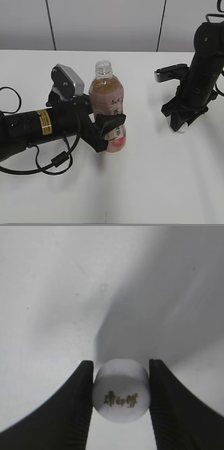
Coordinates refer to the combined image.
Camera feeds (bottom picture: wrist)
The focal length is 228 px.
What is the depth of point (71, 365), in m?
0.134
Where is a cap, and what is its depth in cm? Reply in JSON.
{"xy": [122, 390], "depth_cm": 10.4}
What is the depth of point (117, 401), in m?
0.104
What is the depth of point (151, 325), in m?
0.121
